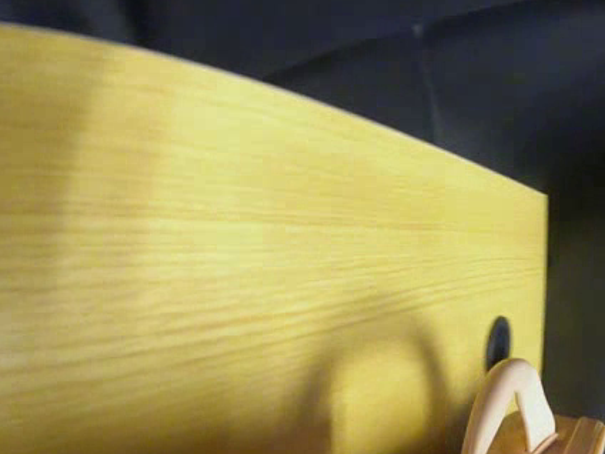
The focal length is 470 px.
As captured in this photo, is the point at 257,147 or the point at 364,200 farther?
the point at 364,200

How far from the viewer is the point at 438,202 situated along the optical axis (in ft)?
0.688

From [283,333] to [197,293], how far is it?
0.034m

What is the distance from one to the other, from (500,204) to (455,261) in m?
0.082

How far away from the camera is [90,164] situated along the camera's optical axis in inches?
3.74

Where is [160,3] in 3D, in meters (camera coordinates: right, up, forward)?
(-0.198, 0.300, 0.469)

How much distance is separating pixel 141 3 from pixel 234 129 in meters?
0.495

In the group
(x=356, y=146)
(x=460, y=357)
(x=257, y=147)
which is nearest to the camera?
(x=257, y=147)

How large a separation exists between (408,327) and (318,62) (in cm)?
40.0

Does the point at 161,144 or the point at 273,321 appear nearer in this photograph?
the point at 161,144

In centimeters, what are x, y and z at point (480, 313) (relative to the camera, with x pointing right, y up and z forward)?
(10.2, -5.7, 24.2)

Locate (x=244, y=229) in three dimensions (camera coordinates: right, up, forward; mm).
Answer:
(-16, 0, 127)

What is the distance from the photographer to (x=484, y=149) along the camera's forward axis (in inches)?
16.30

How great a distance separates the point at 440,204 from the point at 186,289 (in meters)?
0.141

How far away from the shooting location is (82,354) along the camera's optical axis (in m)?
0.090

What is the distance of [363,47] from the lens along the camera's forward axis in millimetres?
456

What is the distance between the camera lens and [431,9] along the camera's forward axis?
0.382 m

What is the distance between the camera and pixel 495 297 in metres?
0.261

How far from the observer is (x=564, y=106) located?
0.343 m

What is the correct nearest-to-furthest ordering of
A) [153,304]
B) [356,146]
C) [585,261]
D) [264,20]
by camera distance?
1. [153,304]
2. [356,146]
3. [585,261]
4. [264,20]

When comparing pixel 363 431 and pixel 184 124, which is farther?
pixel 363 431

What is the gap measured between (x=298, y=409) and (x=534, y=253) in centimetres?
27.6

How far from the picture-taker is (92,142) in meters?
0.095
